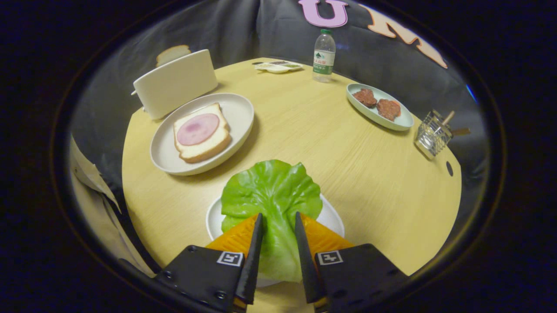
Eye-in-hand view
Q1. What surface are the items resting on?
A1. A light wooden table

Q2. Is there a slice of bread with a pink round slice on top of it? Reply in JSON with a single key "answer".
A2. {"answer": "yes"}

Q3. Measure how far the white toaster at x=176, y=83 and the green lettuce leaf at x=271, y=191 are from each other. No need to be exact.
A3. Straight line: 14 inches.

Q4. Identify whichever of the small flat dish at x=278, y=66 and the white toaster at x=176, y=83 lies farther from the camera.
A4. The small flat dish, I'd say.

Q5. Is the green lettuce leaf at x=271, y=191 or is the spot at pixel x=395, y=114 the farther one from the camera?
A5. The spot at pixel x=395, y=114, I'd say.

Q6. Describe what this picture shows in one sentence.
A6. A gripper with black and orange fingers is at a green lettuce leaf over a table that also holds a plate of bread with a pink slice on top, a white toaster, a bottle and a plate with two brown patties.

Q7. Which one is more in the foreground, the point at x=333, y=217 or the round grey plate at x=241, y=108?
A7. The point at x=333, y=217 is in front.

